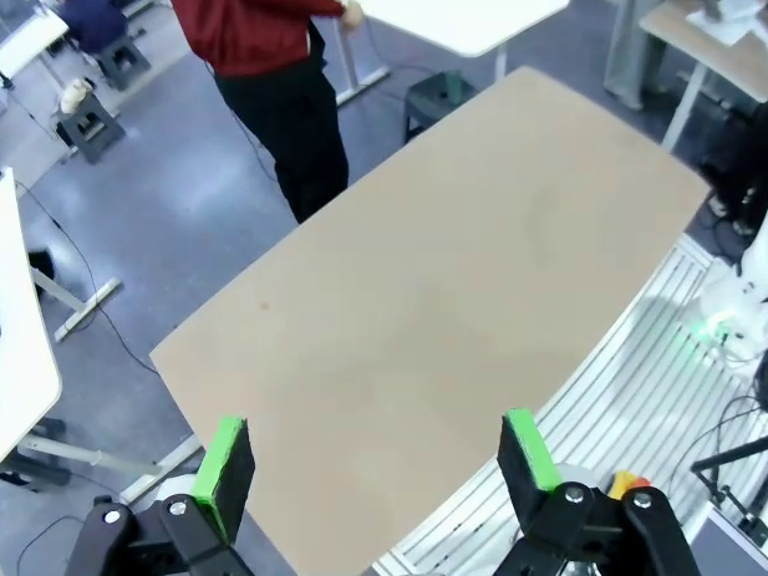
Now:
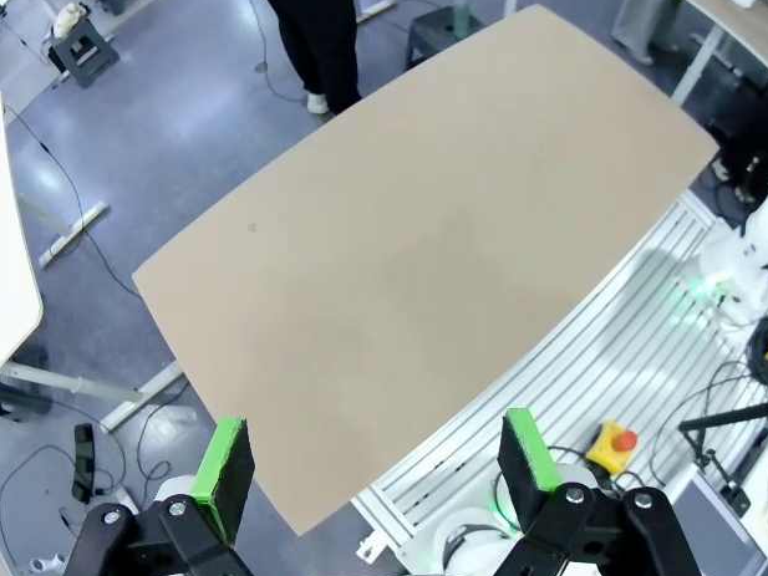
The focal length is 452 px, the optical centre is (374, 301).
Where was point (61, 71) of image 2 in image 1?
[69, 146]
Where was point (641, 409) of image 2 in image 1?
[653, 455]
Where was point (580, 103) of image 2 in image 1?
[572, 163]
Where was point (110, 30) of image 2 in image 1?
[115, 106]
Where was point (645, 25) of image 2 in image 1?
[634, 71]
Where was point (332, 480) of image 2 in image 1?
[354, 546]
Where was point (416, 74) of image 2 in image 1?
[413, 148]
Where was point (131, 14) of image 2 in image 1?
[135, 89]
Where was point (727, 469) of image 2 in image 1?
[744, 502]
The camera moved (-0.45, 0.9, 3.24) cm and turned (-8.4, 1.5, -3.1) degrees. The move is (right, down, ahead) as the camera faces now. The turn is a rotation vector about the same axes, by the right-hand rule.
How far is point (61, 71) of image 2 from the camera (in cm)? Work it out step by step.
Match in image 1: (69, 146)
Lens distortion: too large to triangulate
Estimated depth ≈ 241.4 cm
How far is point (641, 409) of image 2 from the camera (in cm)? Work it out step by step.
Match in image 1: (653, 455)
Lens distortion: too large to triangulate
Estimated depth ≈ 78.4 cm
